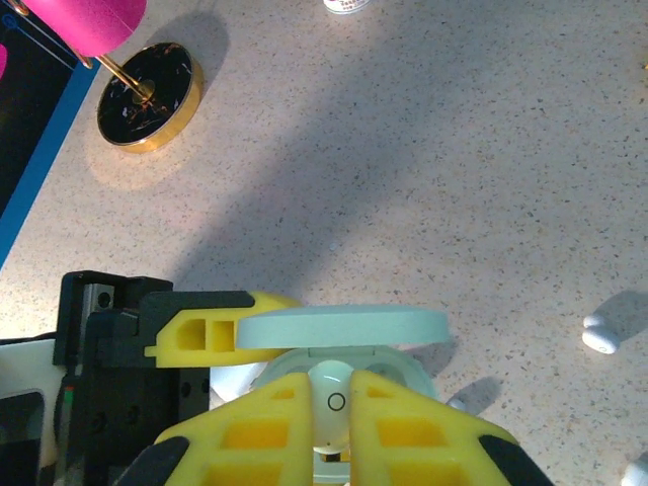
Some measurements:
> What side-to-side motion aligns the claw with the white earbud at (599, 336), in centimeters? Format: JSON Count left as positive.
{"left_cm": -18.1}
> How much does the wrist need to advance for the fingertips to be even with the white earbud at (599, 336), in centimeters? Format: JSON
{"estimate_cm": 14.1}
